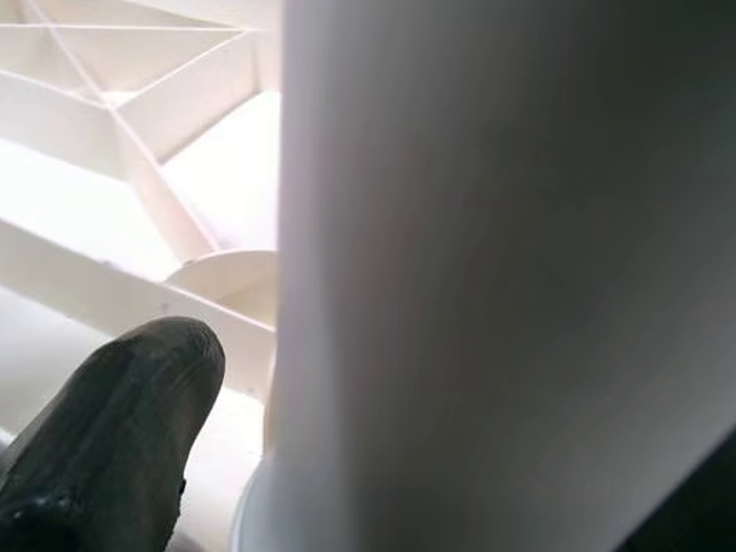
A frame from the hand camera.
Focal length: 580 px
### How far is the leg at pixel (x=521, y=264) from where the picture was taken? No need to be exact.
0.05 meters

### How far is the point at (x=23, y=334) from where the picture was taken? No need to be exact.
0.15 meters

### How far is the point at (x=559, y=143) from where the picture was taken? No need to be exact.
0.05 meters

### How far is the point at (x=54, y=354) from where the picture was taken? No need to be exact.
0.15 meters

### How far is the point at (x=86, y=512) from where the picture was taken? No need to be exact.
0.05 meters

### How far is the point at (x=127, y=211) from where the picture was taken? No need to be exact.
0.19 meters

